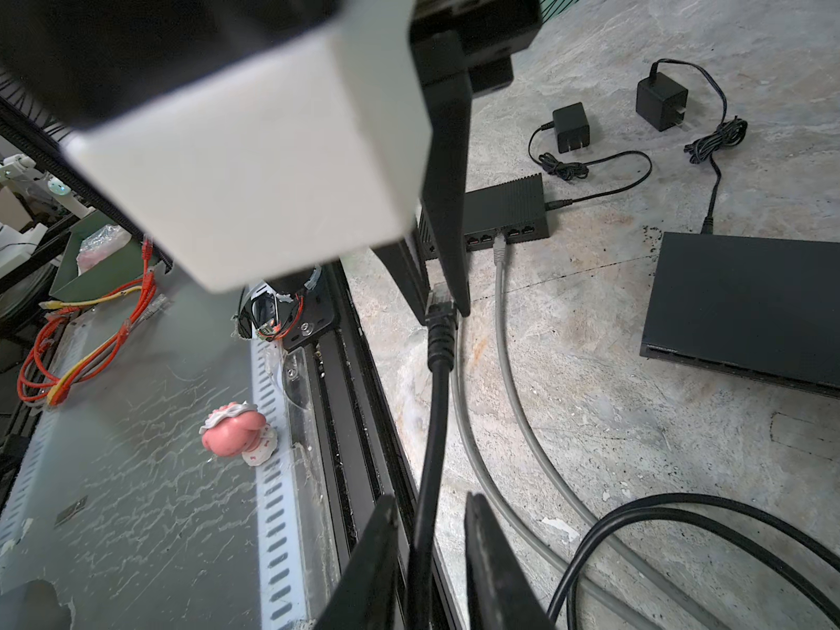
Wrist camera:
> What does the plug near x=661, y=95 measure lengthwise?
roughly 62 millimeters
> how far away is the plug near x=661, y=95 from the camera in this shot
roughly 369 millimeters
